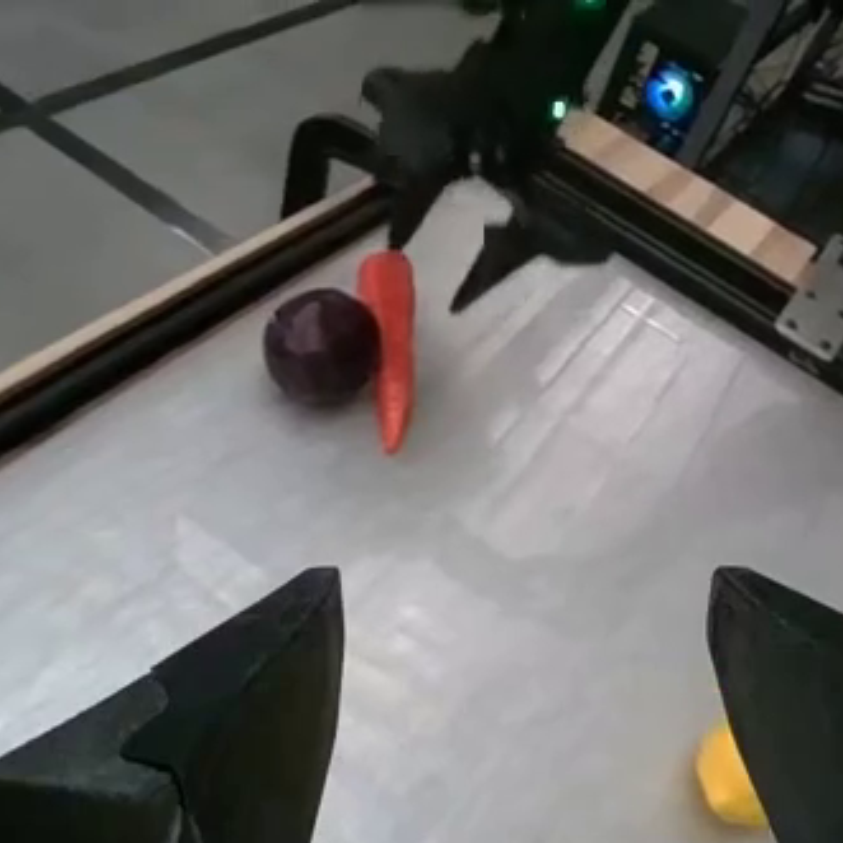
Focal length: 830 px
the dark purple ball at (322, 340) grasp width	0.063 m
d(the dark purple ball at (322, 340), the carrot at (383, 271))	0.097 m
